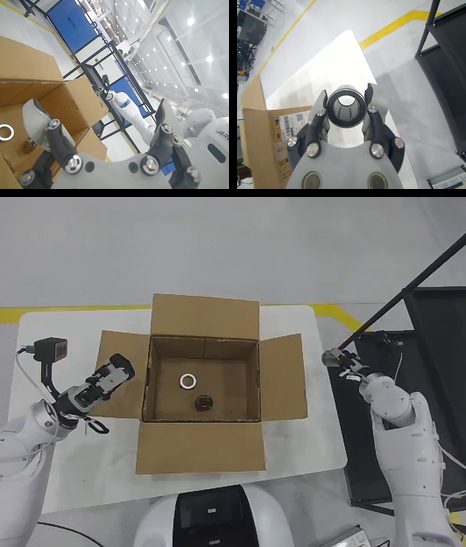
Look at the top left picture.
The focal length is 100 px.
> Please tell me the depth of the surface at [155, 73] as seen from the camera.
Approximately 6.05 meters
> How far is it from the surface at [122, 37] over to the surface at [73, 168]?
Approximately 6.54 meters
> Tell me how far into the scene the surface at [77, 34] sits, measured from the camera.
Approximately 2.87 meters
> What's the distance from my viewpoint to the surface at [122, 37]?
Approximately 5.70 meters
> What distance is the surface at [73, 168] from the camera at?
Approximately 0.05 meters
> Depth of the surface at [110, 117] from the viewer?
Approximately 3.20 meters
